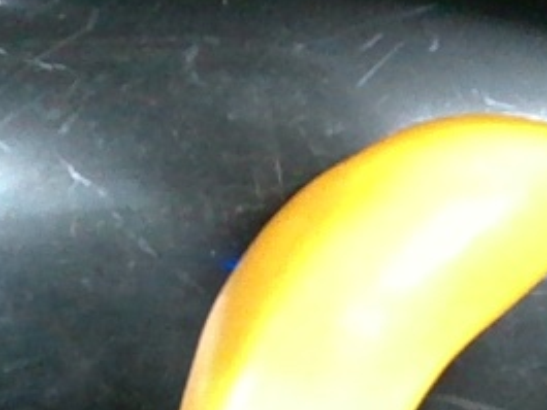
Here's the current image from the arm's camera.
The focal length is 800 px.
please estimate depth for point [417, 400]
(A) 4.9 inches
(B) 8.2 inches
A
please estimate depth for point [337, 305]
(A) 2.3 inches
(B) 4.8 inches
B
please estimate depth for point [116, 254]
(A) 1.0 inches
(B) 3.4 inches
(C) 1.9 inches
(D) 6.2 inches
D
please estimate depth for point [471, 110]
(A) 14.7 inches
(B) 22.4 inches
(C) 6.3 inches
(D) 9.6 inches
C
please estimate depth for point [230, 213]
(A) 9.0 inches
(B) 6.3 inches
(C) 4.4 inches
(D) 12.9 inches
B
please estimate depth for point [428, 332]
(A) 35.4 inches
(B) 18.3 inches
(C) 4.9 inches
(D) 9.4 inches
C
Please tell me the depth of point [192, 336] as seen from the camera.
(A) 6.2 inches
(B) 10.3 inches
(C) 17.1 inches
A
